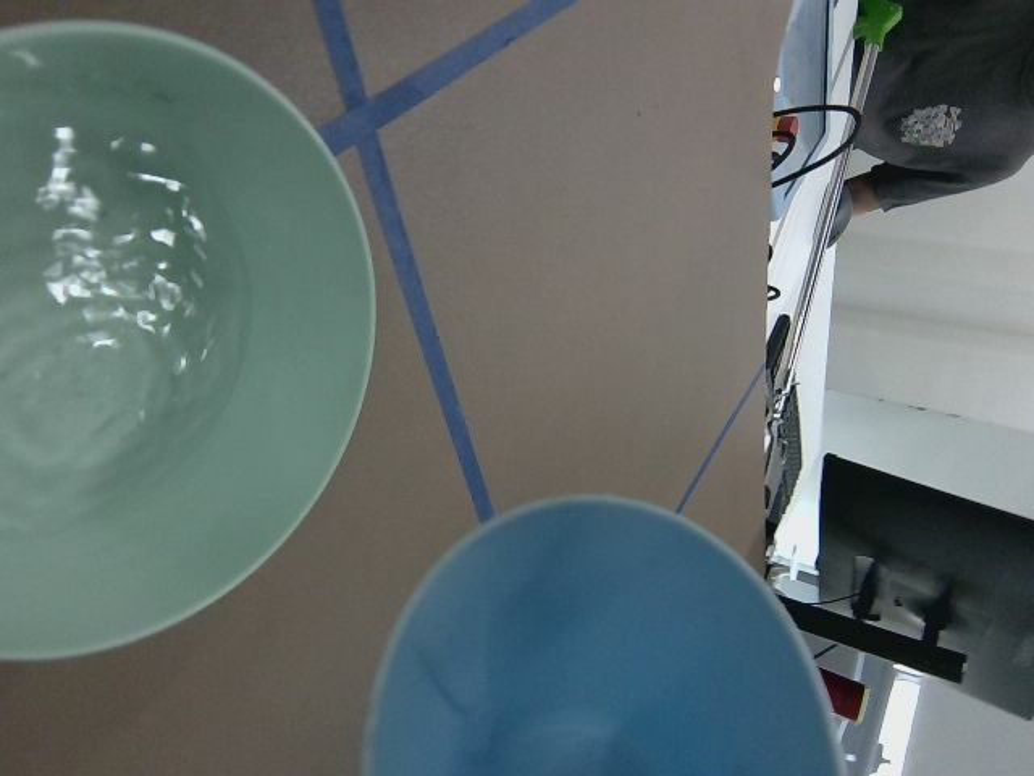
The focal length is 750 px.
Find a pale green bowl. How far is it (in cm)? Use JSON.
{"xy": [188, 278], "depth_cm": 19.2}
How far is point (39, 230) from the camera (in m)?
0.16
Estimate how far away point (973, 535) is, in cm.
84.7
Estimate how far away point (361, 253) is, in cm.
18.5
